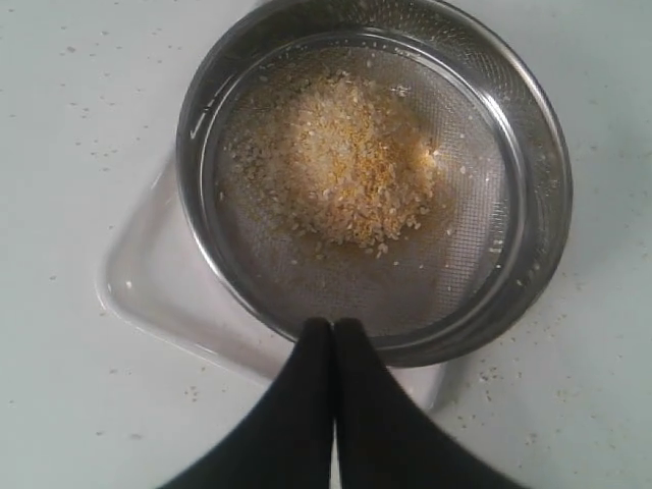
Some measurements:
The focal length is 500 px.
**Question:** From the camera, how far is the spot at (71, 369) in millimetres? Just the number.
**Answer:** 255

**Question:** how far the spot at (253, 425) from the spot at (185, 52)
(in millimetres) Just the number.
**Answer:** 281

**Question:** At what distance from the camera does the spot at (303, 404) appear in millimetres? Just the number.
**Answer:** 80

